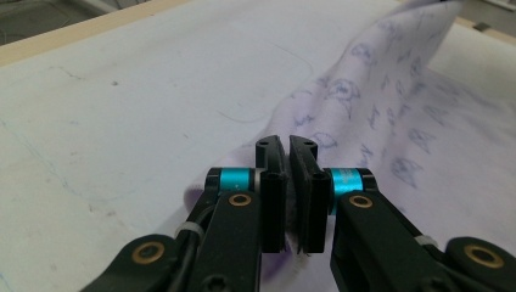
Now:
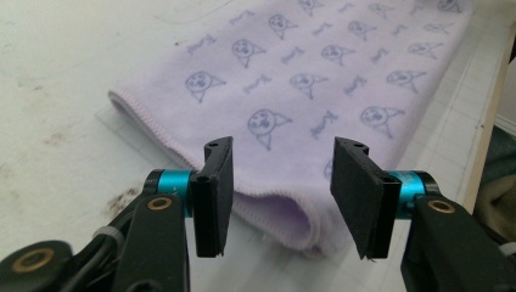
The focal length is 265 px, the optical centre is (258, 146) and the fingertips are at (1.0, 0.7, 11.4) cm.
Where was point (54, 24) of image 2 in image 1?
[119, 124]
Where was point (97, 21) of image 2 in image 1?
[163, 119]
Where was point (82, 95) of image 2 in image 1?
[159, 223]
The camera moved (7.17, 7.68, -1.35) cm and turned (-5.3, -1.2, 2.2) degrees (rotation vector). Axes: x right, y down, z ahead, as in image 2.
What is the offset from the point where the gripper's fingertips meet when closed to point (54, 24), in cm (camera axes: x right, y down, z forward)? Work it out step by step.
In image 1: (119, 124)
Lens distortion: small
Corrected for the turn = (119, 124) rotated by (5.3, 1.2, -2.2) degrees = (123, 105)
Disparity in y = 105 - 24 = 81 px
Pixels from centre = 105 - 146 = -41 px
Depth = (focal length * move down - pixels from centre * move ahead) / disparity = (265 * 7.68 - (-41) * (-1.35)) / 81 = (2035.2 - 55.35) / 81 = 1979.85 / 81 = 24.4 cm
Right of the camera ≈ -19.0 cm
Down from the camera ≈ -11.3 cm
Offset = (right, down, depth) - fingertips = (-19.0, -11.3, 24.4) - (1.0, 0.7, 11.4) = (-20.0, -12.0, 13.0) cm
Between the fingers? no
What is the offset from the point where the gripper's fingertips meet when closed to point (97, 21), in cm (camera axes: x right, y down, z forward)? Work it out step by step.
In image 1: (163, 119)
Lens distortion: small
Corrected for the turn = (163, 119) rotated by (5.3, 1.2, -2.2) degrees = (167, 98)
Disparity in y = 98 - 21 = 77 px
Pixels from centre = 98 - 146 = -48 px
Depth = (focal length * move down - pixels from centre * move ahead) / disparity = (265 * 7.68 - (-48) * (-1.35)) / 77 = (2035.2 - 64.8) / 77 = 1970.4 / 77 = 25.6 cm
Right of the camera ≈ -15.6 cm
Down from the camera ≈ -12.3 cm
Offset = (right, down, depth) - fingertips = (-15.6, -12.3, 25.6) - (1.0, 0.7, 11.4) = (-16.6, -13.0, 14.2) cm
Between the fingers? no
